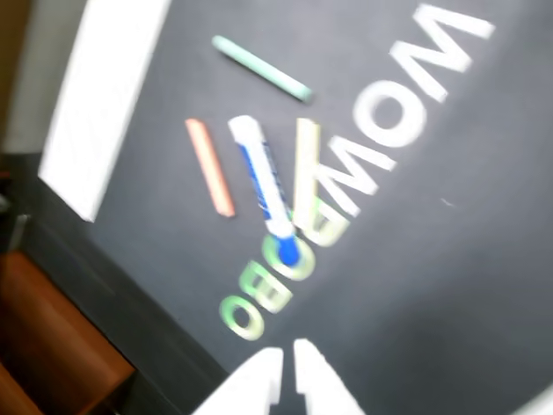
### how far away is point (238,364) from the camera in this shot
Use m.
0.302

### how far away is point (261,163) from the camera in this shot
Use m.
0.234

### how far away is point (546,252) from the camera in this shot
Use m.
0.196

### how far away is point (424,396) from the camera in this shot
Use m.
0.243

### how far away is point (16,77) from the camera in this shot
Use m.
0.344

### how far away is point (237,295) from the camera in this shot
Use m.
0.286

